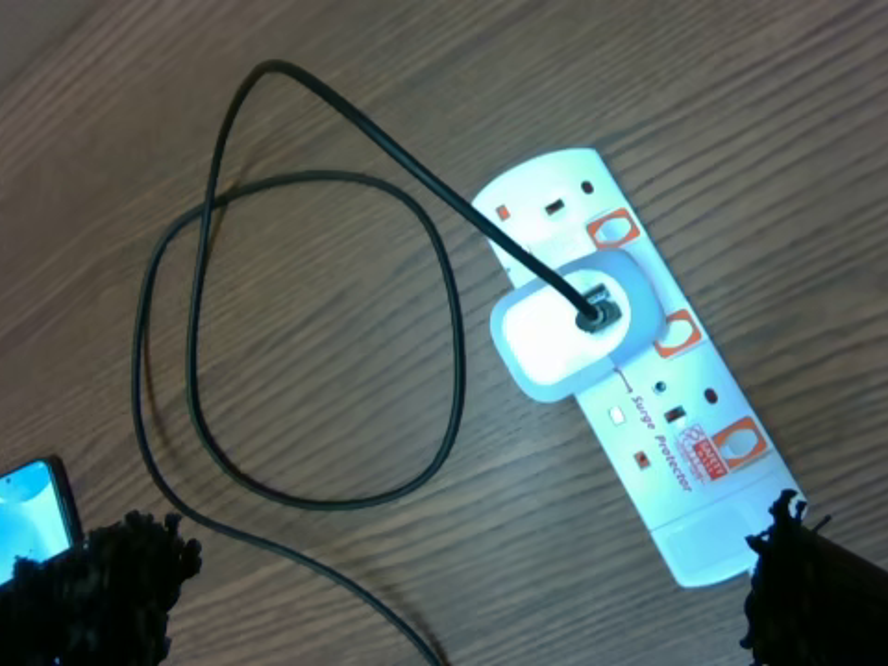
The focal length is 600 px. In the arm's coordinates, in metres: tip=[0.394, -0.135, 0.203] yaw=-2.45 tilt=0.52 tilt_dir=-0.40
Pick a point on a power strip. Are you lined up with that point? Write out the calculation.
Power strip: pixel (702, 468)
Spot straight below the gripper: (580, 413)
Gap right in the image ≈ 0.054 m
Gap up in the image ≈ -0.019 m
Image right, in the arm's axes = (cos(yaw), sin(yaw)) = (cos(-2.45), sin(-2.45)) = (-0.770, -0.638)
Image up, in the arm's axes = (-sin(yaw), cos(yaw)) = (0.638, -0.770)
Move = gap right · image right + gap up · image up = 0.054 · (-0.770, -0.638) + (-0.019) · (0.638, -0.770) = (-0.054, -0.020) m
Goal = tip + move = (0.394, -0.135) + (-0.054, -0.020) = (0.340, -0.155) m
Length of the move = √((-0.054)² + (-0.020)²) = 0.058 m
Lined up (within 0.02 m)? 0.058 ≥ 0.02, so no
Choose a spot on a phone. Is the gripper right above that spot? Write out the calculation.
Phone: pixel (23, 505)
Spot straight below the gripper: (580, 413)
Gap right in the image ≈ -0.356 m
Gap up in the image ≈ -0.074 m
Image right, in the arm's axes = (cos(yaw), sin(yaw)) = (cos(-2.45), sin(-2.45)) = (-0.770, -0.638)
Image up, in the arm's axes = (-sin(yaw), cos(yaw)) = (0.638, -0.770)
Move = gap right · image right + gap up · image up = -0.356 · (-0.770, -0.638) + (-0.074) · (0.638, -0.770) = (0.227, 0.284) m
Goal = tip + move = (0.394, -0.135) + (0.227, 0.284) = (0.621, 0.149) m
Length of the move = √(0.227² + 0.284²) = 0.364 m
Lined up (within 0.02 m)? 0.364 ≥ 0.02, so no
